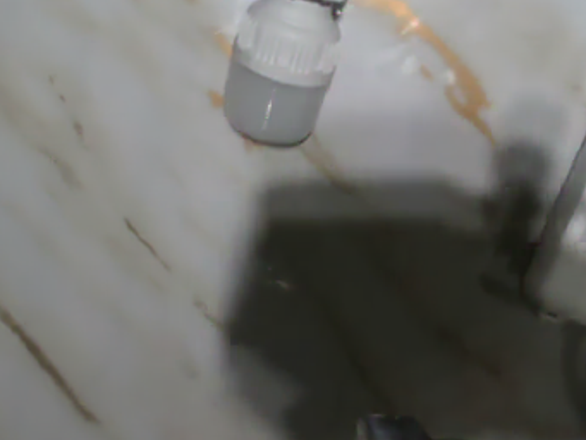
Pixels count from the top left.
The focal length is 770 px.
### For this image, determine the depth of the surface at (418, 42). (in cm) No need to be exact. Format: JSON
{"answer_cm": 40}

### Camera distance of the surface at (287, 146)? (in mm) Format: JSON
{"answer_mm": 412}

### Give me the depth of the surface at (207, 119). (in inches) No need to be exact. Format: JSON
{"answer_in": 16}

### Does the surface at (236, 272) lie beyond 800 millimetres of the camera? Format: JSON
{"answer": false}

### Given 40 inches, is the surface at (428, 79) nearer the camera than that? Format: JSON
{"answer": true}

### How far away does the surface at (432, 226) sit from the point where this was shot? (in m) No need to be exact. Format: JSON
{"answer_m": 0.42}

